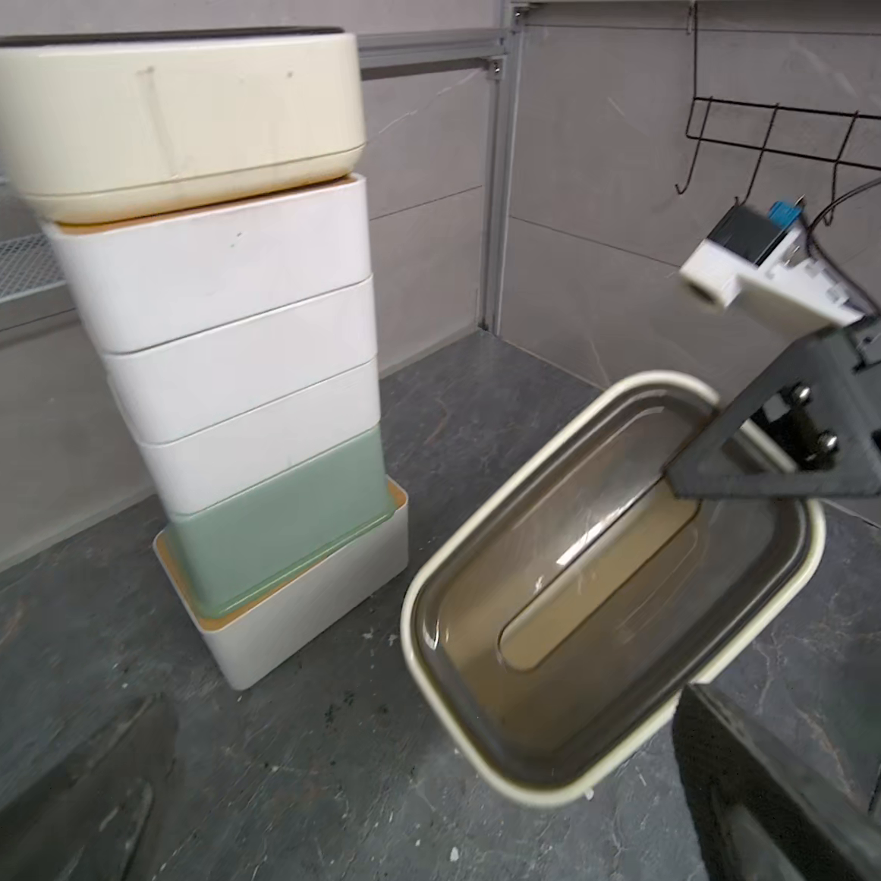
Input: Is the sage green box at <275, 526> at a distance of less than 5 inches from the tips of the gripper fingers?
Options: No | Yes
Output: No
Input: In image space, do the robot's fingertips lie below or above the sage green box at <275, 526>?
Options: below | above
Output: below
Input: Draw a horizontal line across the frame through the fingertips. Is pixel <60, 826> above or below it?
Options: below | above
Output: below
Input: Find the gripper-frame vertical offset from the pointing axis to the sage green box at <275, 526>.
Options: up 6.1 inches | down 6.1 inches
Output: down 6.1 inches
